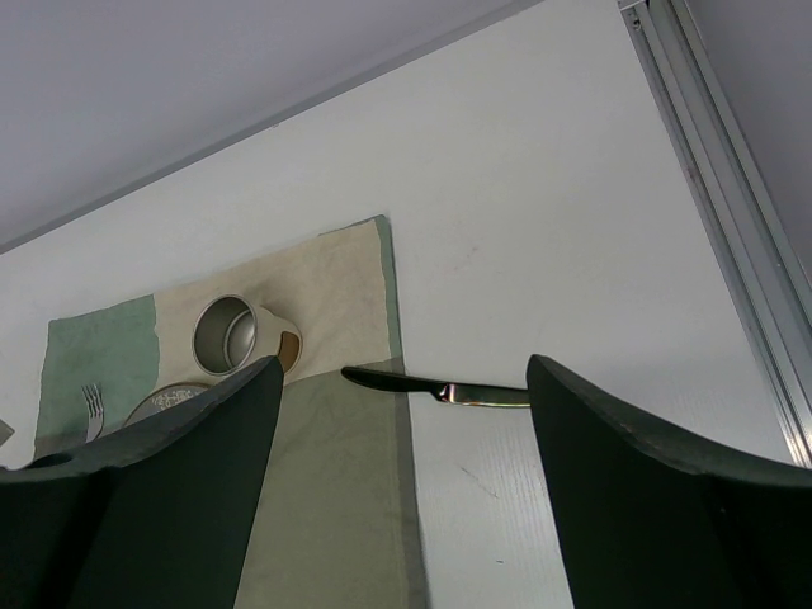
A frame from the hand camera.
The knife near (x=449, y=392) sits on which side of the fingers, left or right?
right
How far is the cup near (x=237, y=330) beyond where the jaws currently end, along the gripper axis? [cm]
~23 centimeters
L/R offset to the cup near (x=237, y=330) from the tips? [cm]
left 18 centimeters
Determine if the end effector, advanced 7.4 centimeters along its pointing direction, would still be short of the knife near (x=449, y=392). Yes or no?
yes
